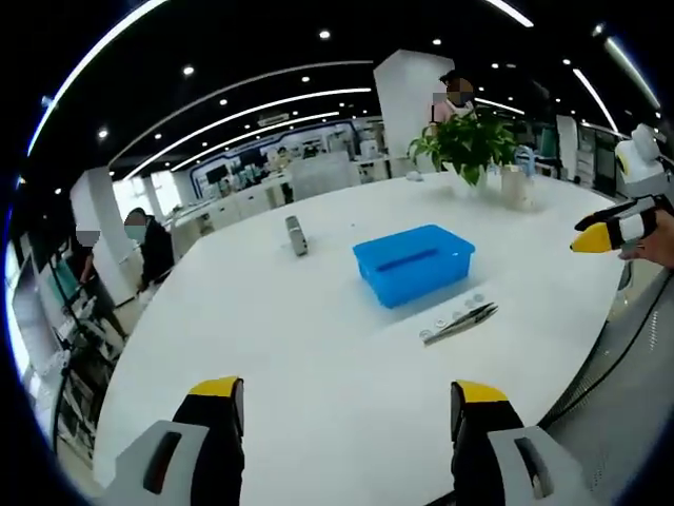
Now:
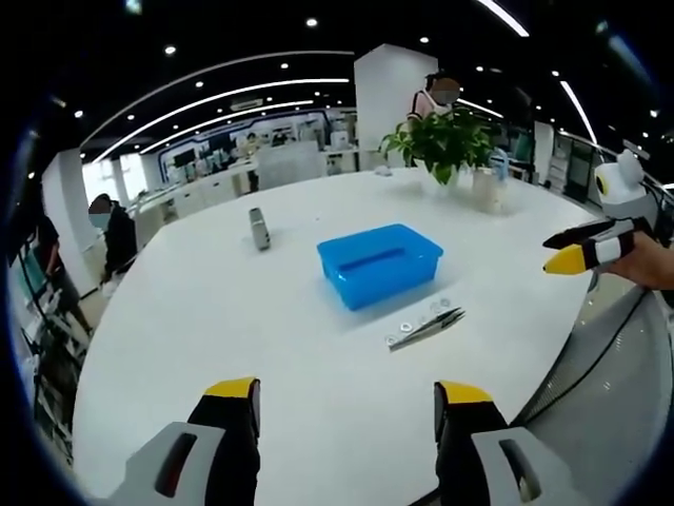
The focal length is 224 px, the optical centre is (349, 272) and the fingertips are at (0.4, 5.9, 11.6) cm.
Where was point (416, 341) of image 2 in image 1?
[450, 336]
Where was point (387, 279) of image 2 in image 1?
[421, 276]
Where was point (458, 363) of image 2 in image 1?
[491, 357]
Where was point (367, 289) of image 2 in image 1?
[402, 287]
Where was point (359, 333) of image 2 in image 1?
[395, 330]
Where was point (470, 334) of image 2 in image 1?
[503, 328]
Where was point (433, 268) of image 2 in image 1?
[466, 264]
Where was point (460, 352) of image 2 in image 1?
[493, 346]
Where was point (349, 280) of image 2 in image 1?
[385, 280]
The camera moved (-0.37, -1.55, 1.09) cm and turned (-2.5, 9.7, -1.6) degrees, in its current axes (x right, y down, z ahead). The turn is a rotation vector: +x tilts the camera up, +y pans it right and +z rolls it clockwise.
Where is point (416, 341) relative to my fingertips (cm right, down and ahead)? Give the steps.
Same point in image 1: (450, 336)
Lens distortion: too large to triangulate
Depth ≈ 25.9 cm
Right of the camera ≈ 8.2 cm
Down from the camera ≈ 8.6 cm
From the fingertips = (right, down, depth) − fingertips = (8.2, 8.6, 25.9) − (0.4, 5.9, 11.6) = (7.8, 2.7, 14.3) cm
Is that point where the fingertips would close? no
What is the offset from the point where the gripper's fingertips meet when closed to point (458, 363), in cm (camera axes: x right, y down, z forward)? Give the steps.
Same point in image 1: (491, 357)
Lens distortion: too large to triangulate
Depth ≈ 22.5 cm
Right of the camera ≈ 12.8 cm
Down from the camera ≈ 10.6 cm
From the fingertips = (right, down, depth) − fingertips = (12.8, 10.6, 22.5) − (0.4, 5.9, 11.6) = (12.4, 4.7, 10.9) cm
Is that point where the fingertips would close? no
